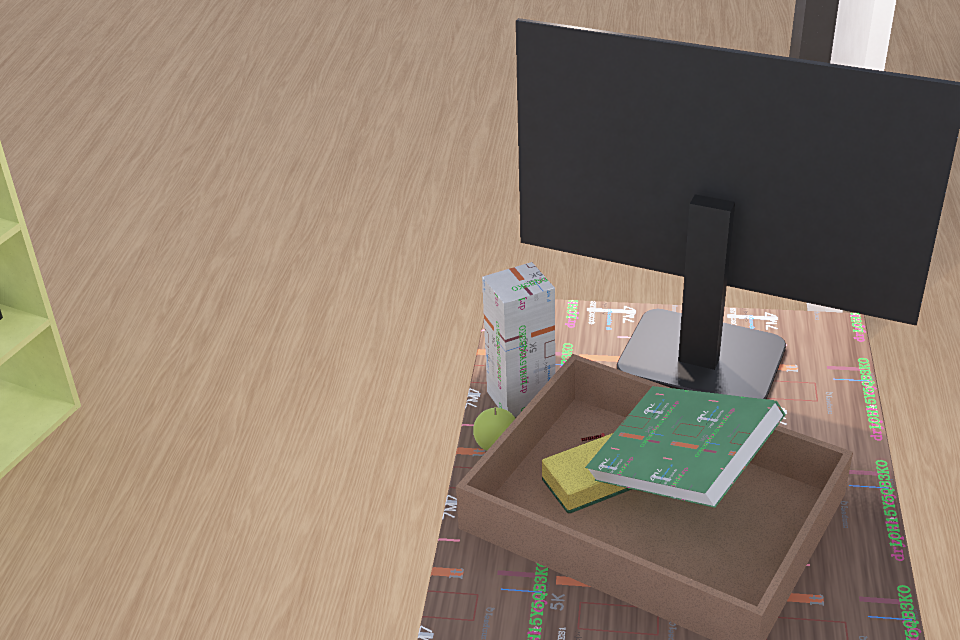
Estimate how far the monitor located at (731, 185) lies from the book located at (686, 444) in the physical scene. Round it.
About 0.4 metres, straight-line.

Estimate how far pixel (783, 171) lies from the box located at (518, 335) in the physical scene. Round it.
About 0.4 metres, straight-line.

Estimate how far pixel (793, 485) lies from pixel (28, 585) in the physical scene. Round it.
About 1.8 metres, straight-line.

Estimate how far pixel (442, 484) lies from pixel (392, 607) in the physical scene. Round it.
About 0.4 metres, straight-line.

